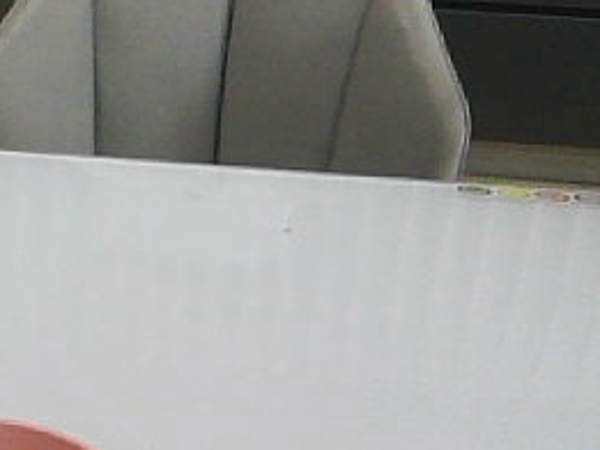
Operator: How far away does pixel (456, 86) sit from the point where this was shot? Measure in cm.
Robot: It's about 104 cm away.
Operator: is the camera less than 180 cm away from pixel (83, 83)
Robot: yep
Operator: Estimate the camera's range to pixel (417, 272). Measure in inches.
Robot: About 28 in.
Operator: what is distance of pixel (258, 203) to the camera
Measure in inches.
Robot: Maybe 31 in.
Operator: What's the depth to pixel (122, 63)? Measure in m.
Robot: Its depth is about 1.11 m.
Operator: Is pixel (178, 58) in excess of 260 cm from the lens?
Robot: nope
